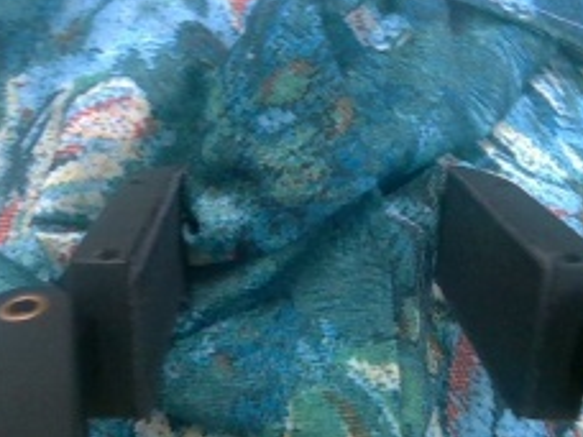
what depth is the surface at (193,90) at
(Unit: centimetres) Roughly is fine.
~10 cm

what is distance of the cloth at (297,70) to the camera
(Unit: centimetres) Roughly is fine.
~10 cm

Which of the surface at (571,90) or the surface at (556,320) is the shorter distance from the camera?
the surface at (556,320)

The surface at (336,47) — depth (centimetres)? Roughly is fine.
~11 cm

How far is the surface at (359,93) away from the surface at (571,90) (centimetres)? Roughly is fine.
~6 cm

Next: the surface at (39,336) or the surface at (359,93), which is closer to the camera?
the surface at (39,336)

From the camera's point of view, is the surface at (80,57) more than 20 cm away?
no

How long would a straight line from the surface at (193,90) to the cloth at (297,70) be (centimetres)? Roughly is fine.
~2 cm

